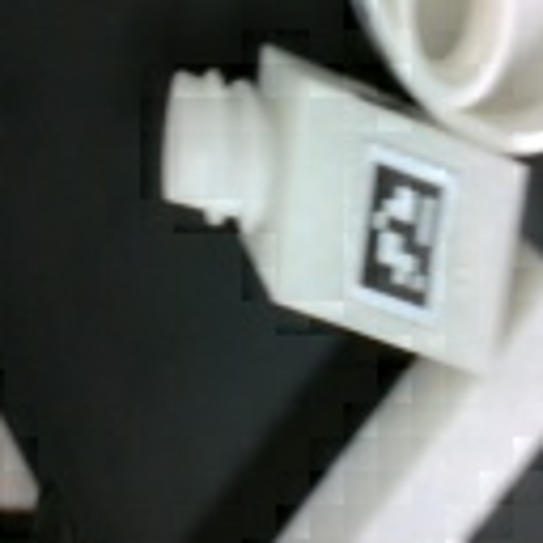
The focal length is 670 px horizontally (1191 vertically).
* **lens-to-surface at (434,468) distance:** 19.4cm
* **lens-to-surface at (252,494) distance:** 22.6cm
* **lens-to-surface at (294,515) distance:** 22.8cm
* **lens-to-surface at (451,36) distance:** 19.8cm
* **lens-to-surface at (150,6) distance:** 20.1cm
* **lens-to-surface at (536,226) distance:** 21.7cm
* **depth of the surface at (31,36):** 20.1cm
* **spatial distance the surface at (150,6) to the surface at (451,36):** 9.1cm
